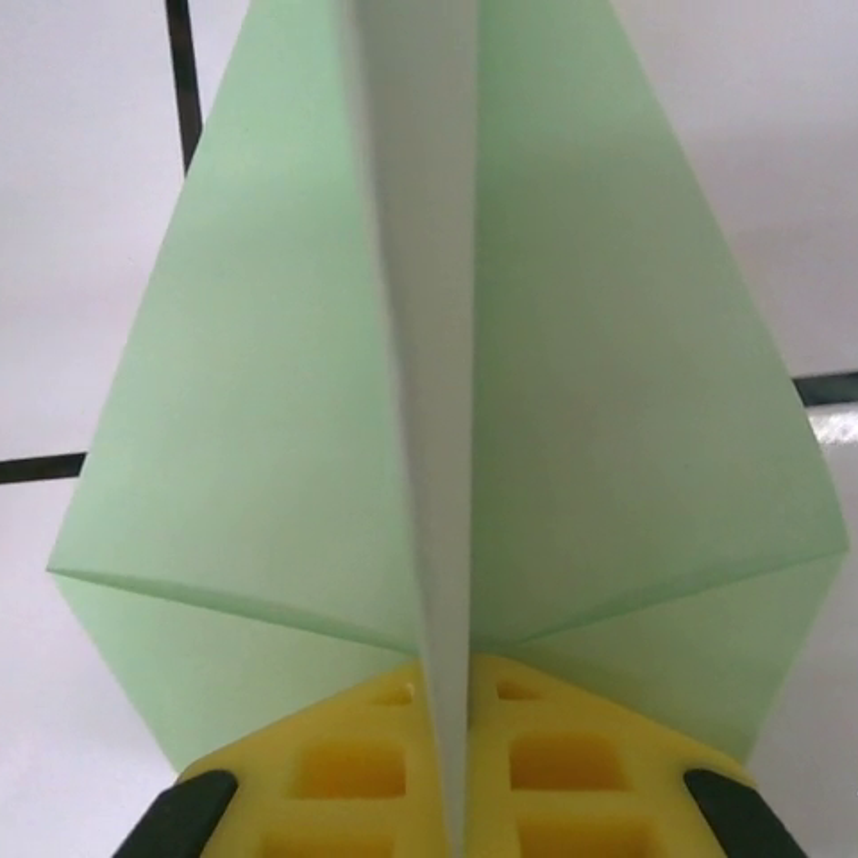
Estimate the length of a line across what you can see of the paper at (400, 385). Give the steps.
Real span ≈ 10.3 cm
Edges: (145, 297), (844, 540)
Span in the image = √((844 - 145)² + (540 - 297)²) = 740 px
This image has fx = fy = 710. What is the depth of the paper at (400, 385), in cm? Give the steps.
Distance = focal length · real span / span in the image = 710 · 10.3 / 740 = 9.9 cm
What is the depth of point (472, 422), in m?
0.094
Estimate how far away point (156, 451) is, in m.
0.107
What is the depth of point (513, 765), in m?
0.069
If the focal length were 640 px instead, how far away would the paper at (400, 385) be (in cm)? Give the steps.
Distance = focal length · real span / span in the image = 640 · 10.3 / 740 = 8.9 cm
